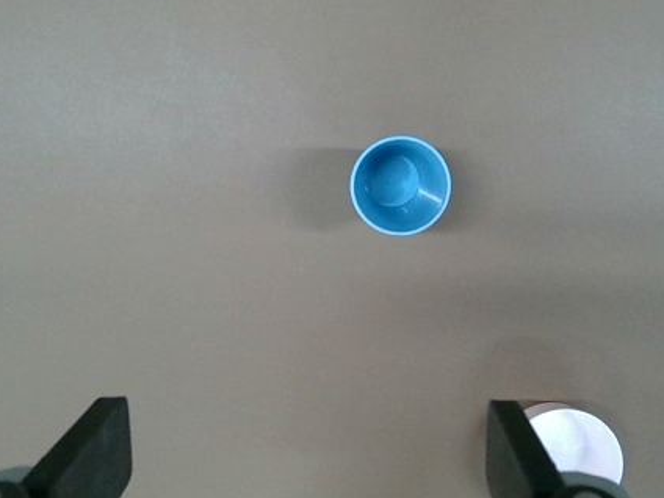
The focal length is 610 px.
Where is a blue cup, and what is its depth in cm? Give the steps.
Position in the image: (401, 180)
Opposite edges: (351, 186), (450, 186)
Size in the image = 450 - 351 = 99 px
True size ≈ 9.2 cm
Distance = focal length × true size / size in the image = 610 × 9.2 / 99 = 56.7 cm
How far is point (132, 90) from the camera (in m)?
0.61
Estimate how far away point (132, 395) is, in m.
0.63
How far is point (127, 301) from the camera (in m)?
0.62
